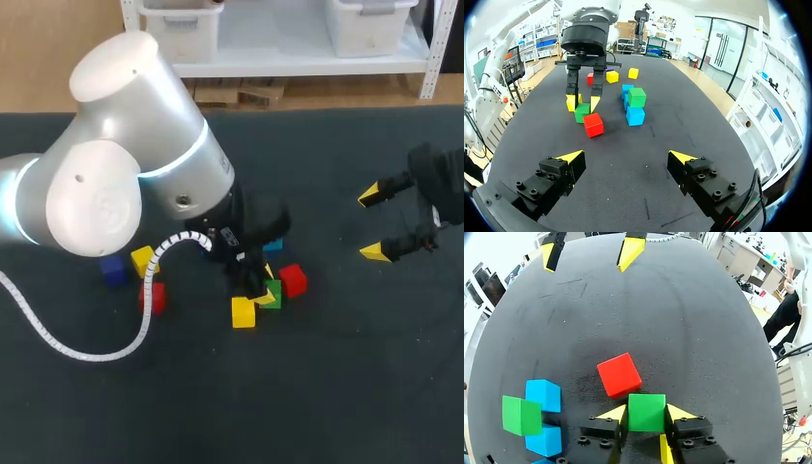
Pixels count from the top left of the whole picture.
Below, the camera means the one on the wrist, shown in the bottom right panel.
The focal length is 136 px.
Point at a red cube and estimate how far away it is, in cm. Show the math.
Pixel: (619, 375)
Endpoints: (602, 383), (636, 369)
Apparent size = √((636 - 602)² + (383 - 369)²) = 37 px
True size ≈ 3.1 cm
Distance = focal length · true size / apparent size = 136 · 3.1 / 37 = 11.4 cm
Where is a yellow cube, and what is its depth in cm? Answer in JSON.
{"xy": [667, 451], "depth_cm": 8.6}
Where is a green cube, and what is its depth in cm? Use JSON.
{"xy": [646, 412], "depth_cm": 10.0}
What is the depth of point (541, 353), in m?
0.143
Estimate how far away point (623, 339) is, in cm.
16.0
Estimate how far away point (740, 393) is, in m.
0.139
